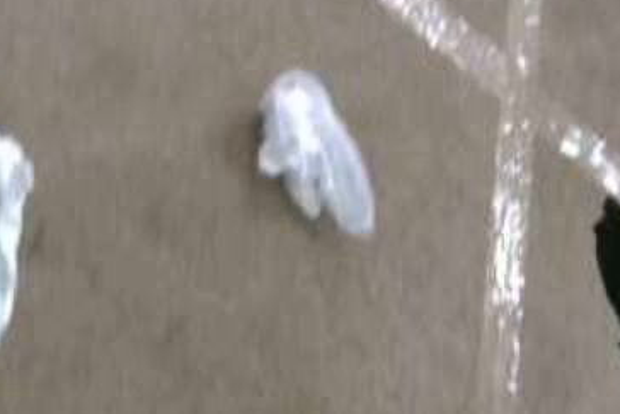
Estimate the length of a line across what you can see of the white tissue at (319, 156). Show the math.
Actual span ≈ 6.1 cm
Opposite edges: (282, 178), (353, 138)
Apparent span = √((353 − 282)² + (178 − 138)²) = 81 px
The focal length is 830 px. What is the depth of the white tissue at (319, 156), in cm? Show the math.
Depth = focal length × actual span ÷ apparent span = 830 × 6.1 ÷ 81 = 62.5 cm
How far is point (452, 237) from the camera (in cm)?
67.2
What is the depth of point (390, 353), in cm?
60.9
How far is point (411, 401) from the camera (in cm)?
60.5
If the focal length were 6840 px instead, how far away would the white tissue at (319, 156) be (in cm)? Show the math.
Depth = focal length × actual span ÷ apparent span = 6840 × 6.1 ÷ 81 = 515.1 cm
